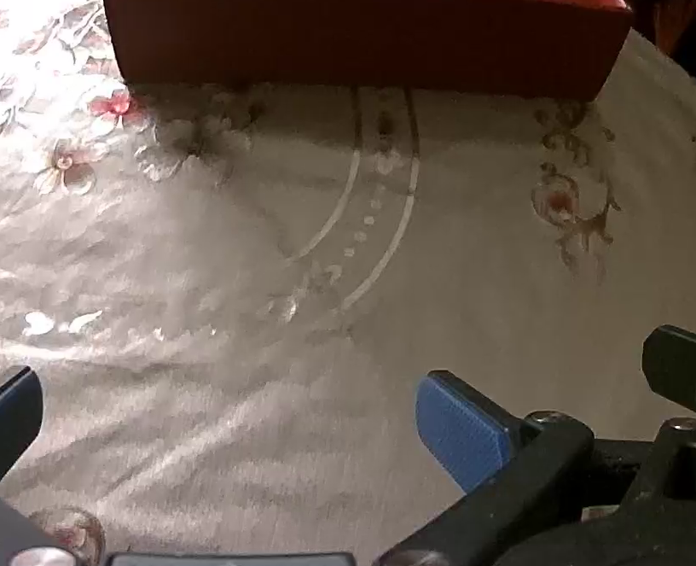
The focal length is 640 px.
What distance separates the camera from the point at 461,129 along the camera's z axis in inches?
13.00

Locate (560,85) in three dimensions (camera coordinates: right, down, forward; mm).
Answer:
(127, -110, 343)

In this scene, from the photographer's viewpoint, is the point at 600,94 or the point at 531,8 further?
the point at 600,94

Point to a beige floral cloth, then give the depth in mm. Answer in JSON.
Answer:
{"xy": [138, 235], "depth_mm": 271}

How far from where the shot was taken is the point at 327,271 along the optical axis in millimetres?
275

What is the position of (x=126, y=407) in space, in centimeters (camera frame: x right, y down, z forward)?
(-8.3, 4.9, 23.1)

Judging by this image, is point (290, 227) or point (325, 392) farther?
point (290, 227)

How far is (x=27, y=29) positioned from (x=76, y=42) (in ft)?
0.129

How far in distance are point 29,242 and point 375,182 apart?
0.543 feet

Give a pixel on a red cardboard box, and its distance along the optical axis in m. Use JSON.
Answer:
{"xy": [360, 38], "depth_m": 0.307}

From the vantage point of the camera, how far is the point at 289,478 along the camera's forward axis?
22.7 centimetres

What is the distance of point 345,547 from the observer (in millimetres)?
217

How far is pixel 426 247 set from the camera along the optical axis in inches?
11.36

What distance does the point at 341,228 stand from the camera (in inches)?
11.31

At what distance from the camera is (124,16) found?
282 mm

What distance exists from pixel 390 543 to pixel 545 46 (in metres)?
0.256

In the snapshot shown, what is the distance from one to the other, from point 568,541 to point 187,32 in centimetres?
29.5

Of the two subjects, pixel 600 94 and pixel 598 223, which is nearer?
pixel 598 223

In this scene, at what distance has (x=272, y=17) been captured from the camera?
0.292m
